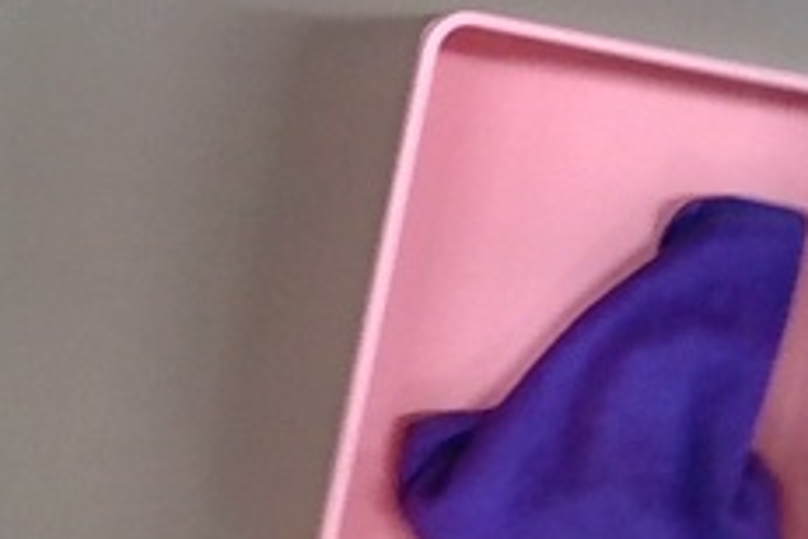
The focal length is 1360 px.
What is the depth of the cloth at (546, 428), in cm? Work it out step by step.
Real span ≈ 14.7 cm
Edges: (414, 417), (748, 446)
Span in the image = √((748 − 414)² + (446 − 417)²) = 335 px
Distance from the camera = focal length × real span / span in the image = 1360 × 14.7 / 335 = 59.7 cm
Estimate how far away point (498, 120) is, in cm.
57.1
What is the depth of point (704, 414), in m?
0.588
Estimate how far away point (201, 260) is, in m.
0.587
